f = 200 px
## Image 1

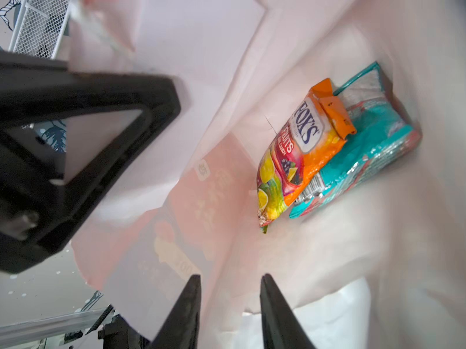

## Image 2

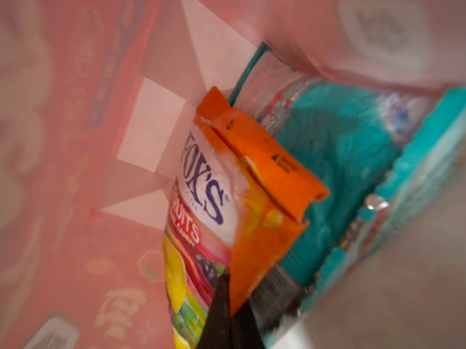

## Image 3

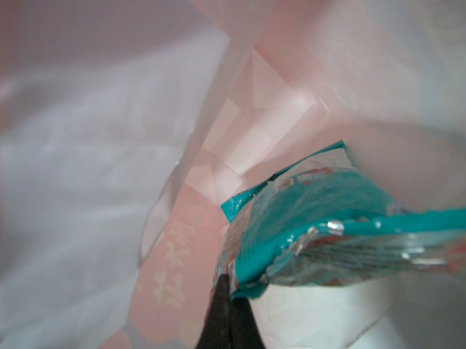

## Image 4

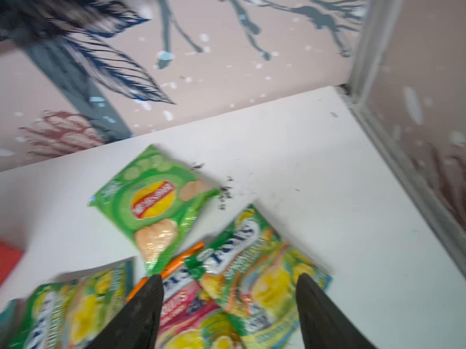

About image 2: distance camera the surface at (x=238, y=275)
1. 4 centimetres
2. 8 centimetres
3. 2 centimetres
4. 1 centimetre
2. 8 centimetres
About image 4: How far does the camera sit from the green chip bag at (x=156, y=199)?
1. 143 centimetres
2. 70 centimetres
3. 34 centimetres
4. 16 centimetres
3. 34 centimetres
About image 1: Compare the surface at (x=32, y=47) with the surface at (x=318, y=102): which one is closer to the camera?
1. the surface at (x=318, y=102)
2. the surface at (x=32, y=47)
1. the surface at (x=318, y=102)
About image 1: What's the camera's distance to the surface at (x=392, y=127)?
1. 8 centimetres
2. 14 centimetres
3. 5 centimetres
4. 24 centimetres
2. 14 centimetres
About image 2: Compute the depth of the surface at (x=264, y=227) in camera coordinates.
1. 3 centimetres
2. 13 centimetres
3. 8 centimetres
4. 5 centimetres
3. 8 centimetres
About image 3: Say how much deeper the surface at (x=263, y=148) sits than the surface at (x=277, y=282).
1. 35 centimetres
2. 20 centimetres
2. 20 centimetres
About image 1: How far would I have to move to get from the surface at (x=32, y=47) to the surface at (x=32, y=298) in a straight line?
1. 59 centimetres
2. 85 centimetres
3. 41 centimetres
1. 59 centimetres
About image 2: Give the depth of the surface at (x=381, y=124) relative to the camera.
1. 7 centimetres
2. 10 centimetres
1. 7 centimetres
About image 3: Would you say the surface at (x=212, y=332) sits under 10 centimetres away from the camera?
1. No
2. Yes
2. Yes
